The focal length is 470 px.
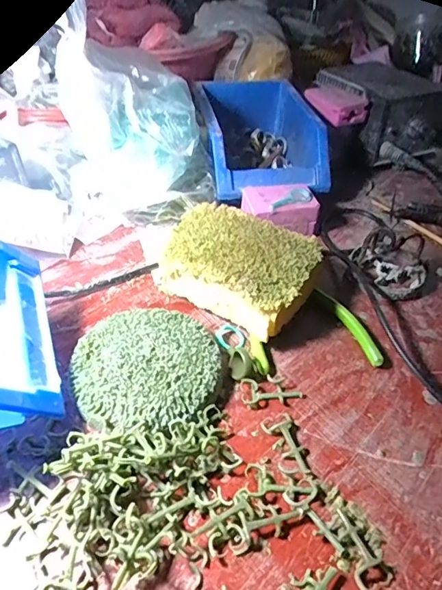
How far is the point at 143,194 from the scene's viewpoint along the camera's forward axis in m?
0.459

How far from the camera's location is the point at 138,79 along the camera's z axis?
0.451 metres

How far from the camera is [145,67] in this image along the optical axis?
46.5 cm

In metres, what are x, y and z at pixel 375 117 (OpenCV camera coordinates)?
(0.176, -0.202, 0.532)

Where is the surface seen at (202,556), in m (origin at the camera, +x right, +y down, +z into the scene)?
(-0.010, 0.143, 0.256)

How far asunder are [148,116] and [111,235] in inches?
4.68

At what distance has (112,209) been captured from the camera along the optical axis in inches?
18.41

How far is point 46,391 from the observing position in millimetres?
286

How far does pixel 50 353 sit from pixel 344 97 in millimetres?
452

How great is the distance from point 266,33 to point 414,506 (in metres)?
0.551

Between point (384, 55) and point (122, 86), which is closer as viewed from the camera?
point (122, 86)

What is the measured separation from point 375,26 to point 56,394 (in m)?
0.749

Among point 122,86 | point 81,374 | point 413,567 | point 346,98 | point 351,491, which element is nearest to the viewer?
point 413,567

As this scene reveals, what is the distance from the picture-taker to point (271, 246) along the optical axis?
37.9 centimetres

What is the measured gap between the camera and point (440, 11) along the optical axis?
62.8 centimetres

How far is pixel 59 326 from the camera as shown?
37.5 centimetres

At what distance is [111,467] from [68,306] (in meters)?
0.170

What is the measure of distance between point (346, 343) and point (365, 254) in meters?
0.105

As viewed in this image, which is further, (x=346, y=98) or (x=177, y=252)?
(x=346, y=98)

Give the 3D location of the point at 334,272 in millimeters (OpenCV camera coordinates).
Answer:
(106, -21, 437)

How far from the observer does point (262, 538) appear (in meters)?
0.265

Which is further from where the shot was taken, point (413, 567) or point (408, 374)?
point (408, 374)

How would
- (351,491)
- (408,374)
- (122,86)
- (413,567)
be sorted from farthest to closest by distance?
(122,86) → (408,374) → (351,491) → (413,567)
